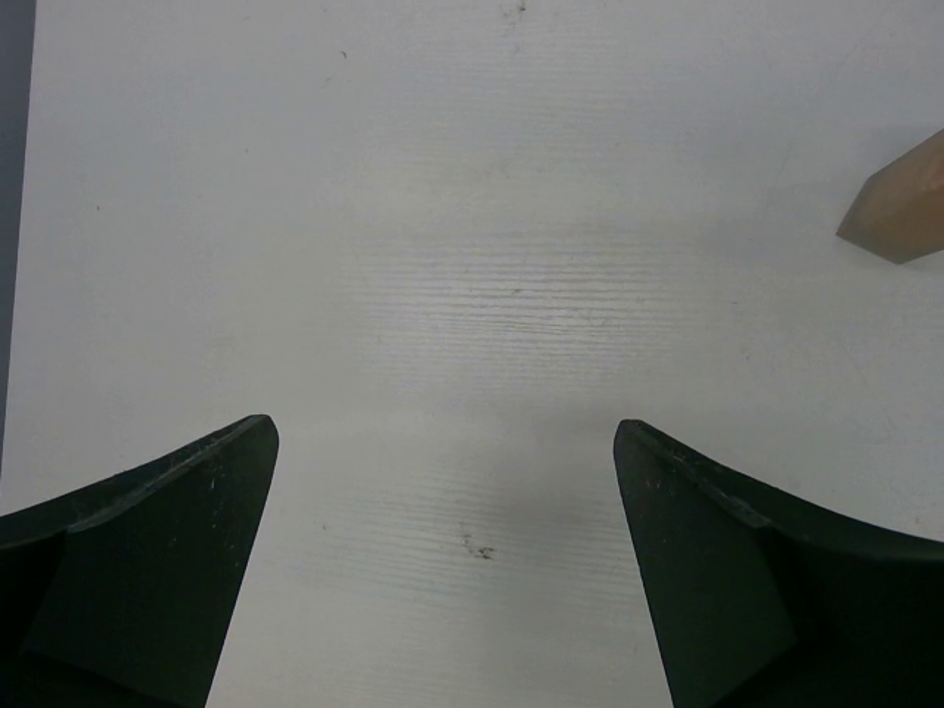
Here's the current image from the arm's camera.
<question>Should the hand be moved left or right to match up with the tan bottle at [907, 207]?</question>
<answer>Right</answer>
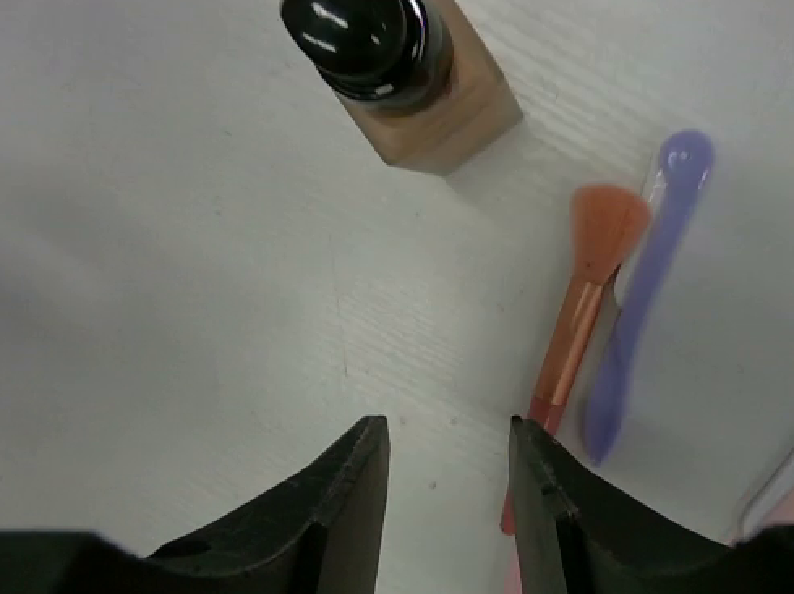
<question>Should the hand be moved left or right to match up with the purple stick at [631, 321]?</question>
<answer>Right</answer>
